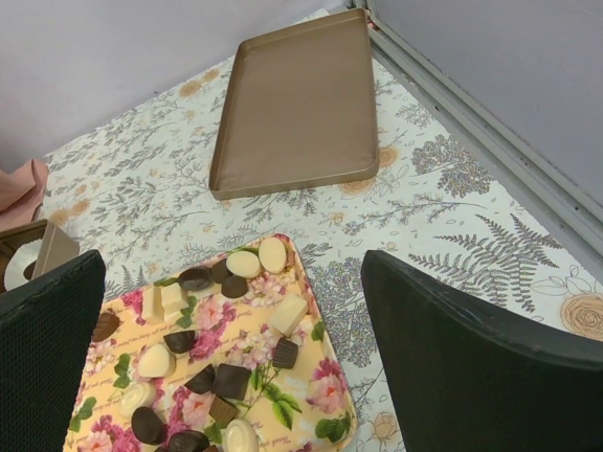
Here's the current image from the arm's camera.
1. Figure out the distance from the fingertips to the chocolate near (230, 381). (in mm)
272 millimeters
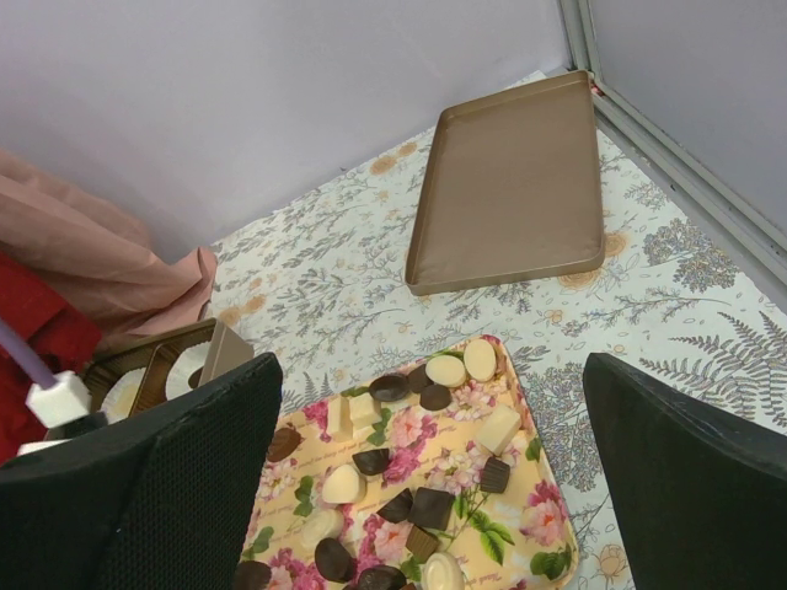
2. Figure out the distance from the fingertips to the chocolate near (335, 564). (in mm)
311 millimeters
